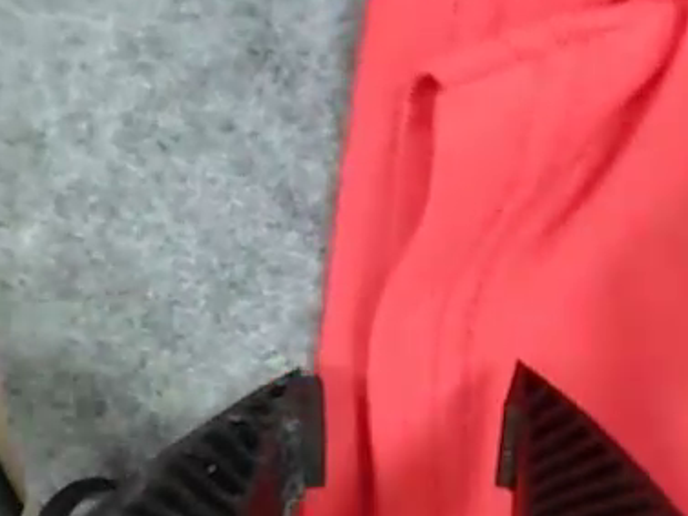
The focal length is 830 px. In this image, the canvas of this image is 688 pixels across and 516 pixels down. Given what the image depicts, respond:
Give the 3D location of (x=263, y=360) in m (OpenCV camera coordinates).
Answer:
(-0.013, 0.016, 0.133)

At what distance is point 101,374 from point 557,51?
83 mm

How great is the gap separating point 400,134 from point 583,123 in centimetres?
2.5

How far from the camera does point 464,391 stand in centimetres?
12.6

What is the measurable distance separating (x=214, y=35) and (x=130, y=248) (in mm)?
34

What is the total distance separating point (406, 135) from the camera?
115 mm

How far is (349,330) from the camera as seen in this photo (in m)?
0.128

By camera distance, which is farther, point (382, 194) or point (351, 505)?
point (351, 505)

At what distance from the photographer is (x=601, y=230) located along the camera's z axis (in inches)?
4.65

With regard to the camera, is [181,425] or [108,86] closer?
[108,86]

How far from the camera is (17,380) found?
0.428ft

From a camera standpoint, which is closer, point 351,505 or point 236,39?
point 236,39

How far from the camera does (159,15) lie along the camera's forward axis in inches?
4.35

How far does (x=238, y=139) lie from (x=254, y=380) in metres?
0.040

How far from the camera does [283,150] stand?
0.391 ft

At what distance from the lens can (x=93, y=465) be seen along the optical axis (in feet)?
0.453

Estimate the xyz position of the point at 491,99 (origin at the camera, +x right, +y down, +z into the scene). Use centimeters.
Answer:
(2.0, -2.1, 11.0)

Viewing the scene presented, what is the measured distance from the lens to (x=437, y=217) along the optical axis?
0.117m

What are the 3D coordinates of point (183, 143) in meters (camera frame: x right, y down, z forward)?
(-0.022, -0.016, 0.118)

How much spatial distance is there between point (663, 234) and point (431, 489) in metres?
0.054

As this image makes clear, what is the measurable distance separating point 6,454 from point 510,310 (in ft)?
0.280
